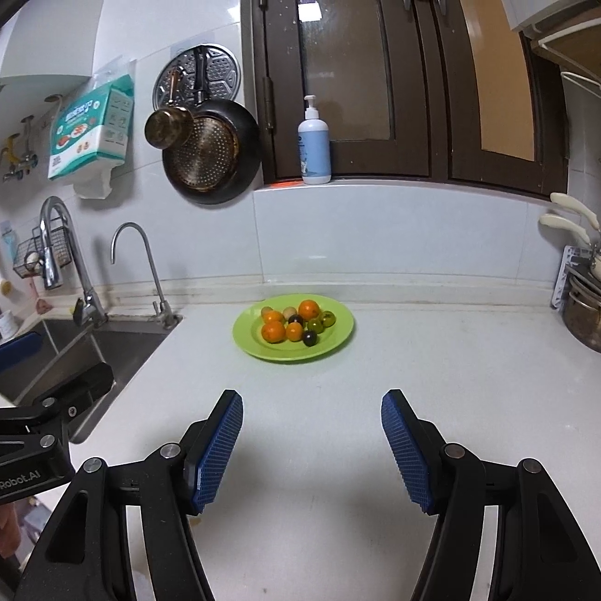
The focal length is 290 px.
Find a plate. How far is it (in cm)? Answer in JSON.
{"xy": [247, 328], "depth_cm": 51.6}
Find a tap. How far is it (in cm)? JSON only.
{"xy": [88, 309], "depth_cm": 58.9}
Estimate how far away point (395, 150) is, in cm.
50.1
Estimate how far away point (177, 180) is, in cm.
48.3
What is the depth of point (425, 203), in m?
0.490
